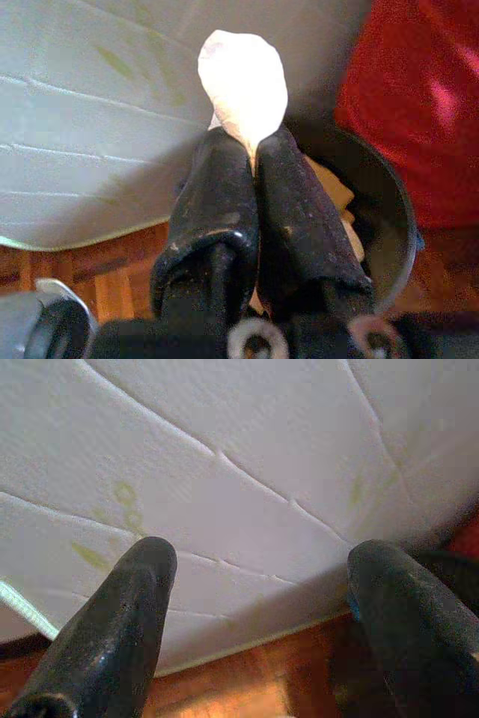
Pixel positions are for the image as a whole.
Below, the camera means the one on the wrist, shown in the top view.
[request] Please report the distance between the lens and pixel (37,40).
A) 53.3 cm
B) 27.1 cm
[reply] B
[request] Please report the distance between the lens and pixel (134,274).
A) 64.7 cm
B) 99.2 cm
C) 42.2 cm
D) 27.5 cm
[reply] A
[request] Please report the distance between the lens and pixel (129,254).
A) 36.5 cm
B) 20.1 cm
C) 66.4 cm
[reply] C
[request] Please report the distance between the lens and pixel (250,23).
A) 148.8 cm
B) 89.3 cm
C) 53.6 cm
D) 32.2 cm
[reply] D
